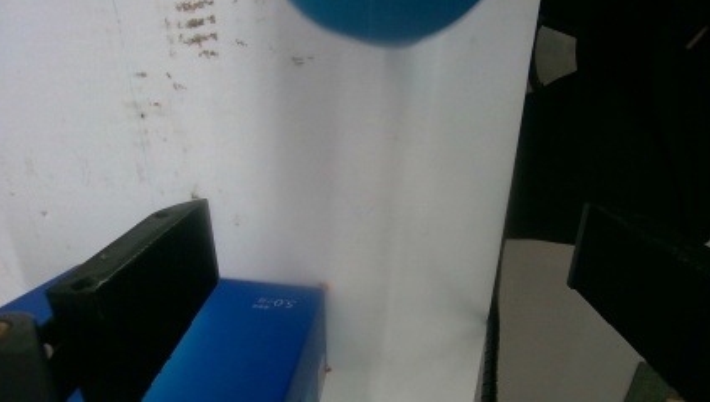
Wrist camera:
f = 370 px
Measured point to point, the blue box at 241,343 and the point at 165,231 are 21 cm apart.
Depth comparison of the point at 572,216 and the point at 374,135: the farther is the point at 572,216.
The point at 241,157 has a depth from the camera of 30 cm.
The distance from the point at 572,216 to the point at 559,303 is 74 cm.
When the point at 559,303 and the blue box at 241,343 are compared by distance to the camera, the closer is the blue box at 241,343.
